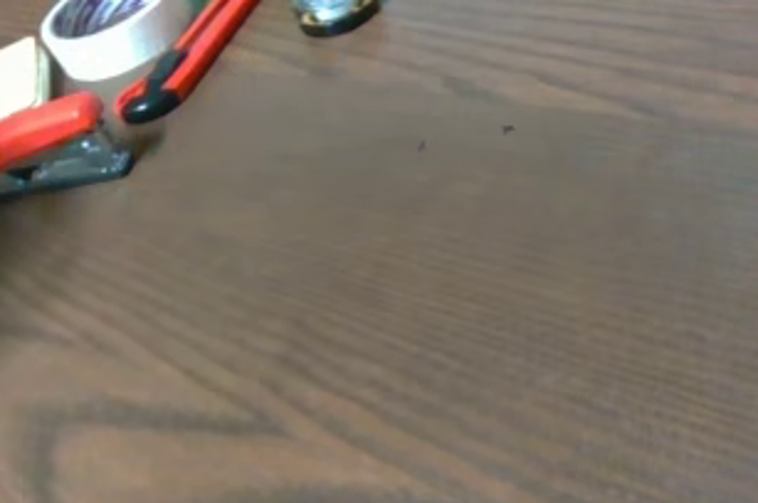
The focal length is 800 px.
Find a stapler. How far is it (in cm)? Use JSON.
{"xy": [48, 151], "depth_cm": 39.6}
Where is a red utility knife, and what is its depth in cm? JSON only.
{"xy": [156, 92], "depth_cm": 42.6}
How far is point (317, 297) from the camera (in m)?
0.308
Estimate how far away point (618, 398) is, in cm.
24.2
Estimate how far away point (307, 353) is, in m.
0.291
